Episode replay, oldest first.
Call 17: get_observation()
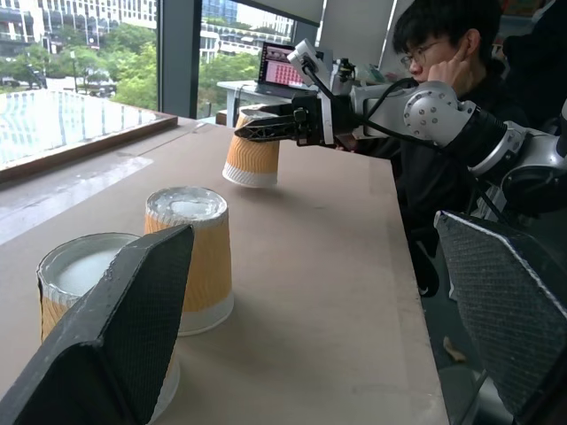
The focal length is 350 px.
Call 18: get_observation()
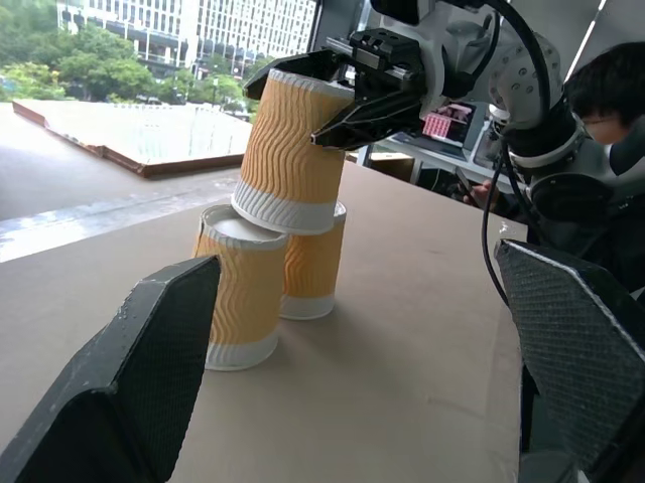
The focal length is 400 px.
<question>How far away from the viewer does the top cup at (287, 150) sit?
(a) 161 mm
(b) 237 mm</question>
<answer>b</answer>
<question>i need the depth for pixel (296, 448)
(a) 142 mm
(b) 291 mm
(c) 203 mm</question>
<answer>c</answer>
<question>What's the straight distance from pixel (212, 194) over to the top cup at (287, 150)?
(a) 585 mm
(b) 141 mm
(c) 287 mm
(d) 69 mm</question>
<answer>c</answer>
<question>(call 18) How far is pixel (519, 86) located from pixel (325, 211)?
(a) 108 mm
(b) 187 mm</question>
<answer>b</answer>
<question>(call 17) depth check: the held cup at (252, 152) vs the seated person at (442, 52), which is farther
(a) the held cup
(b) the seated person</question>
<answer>b</answer>
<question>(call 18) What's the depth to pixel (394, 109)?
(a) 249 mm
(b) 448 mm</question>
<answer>a</answer>
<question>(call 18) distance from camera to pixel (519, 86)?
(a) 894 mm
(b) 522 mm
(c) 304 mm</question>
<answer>c</answer>
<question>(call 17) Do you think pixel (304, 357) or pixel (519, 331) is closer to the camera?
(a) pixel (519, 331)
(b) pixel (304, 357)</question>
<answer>a</answer>
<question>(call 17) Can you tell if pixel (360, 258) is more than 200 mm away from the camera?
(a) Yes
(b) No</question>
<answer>a</answer>
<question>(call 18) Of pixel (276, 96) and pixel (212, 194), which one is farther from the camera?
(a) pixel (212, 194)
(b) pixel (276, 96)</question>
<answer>a</answer>
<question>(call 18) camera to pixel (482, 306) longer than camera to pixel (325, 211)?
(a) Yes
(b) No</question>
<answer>a</answer>
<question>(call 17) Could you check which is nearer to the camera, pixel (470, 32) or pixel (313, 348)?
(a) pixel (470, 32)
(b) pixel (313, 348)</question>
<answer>b</answer>
